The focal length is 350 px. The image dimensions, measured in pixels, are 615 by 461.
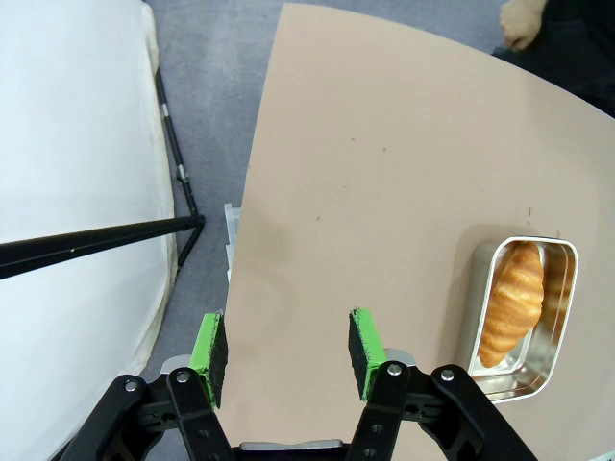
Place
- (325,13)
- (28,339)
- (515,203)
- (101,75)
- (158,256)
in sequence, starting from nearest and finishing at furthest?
1. (325,13)
2. (515,203)
3. (28,339)
4. (101,75)
5. (158,256)

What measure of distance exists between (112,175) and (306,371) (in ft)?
2.85

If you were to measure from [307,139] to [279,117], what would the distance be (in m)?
0.04

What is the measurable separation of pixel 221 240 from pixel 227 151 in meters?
0.33

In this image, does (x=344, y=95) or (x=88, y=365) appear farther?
(x=88, y=365)

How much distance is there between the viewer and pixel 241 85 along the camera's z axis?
121.3cm

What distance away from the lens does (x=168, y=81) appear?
121.9 centimetres

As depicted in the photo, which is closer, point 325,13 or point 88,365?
point 325,13

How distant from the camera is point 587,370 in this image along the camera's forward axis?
37.3cm

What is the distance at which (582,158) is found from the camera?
0.34m

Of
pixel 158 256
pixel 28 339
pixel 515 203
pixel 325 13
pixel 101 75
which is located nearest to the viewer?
pixel 325 13

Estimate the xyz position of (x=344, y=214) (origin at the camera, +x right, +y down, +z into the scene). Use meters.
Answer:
(0.036, -0.021, 0.339)

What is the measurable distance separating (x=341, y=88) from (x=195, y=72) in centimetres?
112.0

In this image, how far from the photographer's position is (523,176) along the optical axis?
1.118ft

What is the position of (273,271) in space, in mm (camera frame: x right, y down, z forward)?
(-34, 35, 342)

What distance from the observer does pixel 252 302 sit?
34.4 cm

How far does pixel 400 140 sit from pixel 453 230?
108 millimetres

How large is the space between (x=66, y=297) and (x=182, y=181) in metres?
0.64

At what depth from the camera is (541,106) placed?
1.092 ft

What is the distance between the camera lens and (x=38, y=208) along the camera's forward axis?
0.60m

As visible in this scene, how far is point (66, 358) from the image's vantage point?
2.467 feet

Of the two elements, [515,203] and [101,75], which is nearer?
[515,203]

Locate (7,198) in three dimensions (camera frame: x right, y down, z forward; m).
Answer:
(-0.593, -0.074, 0.501)
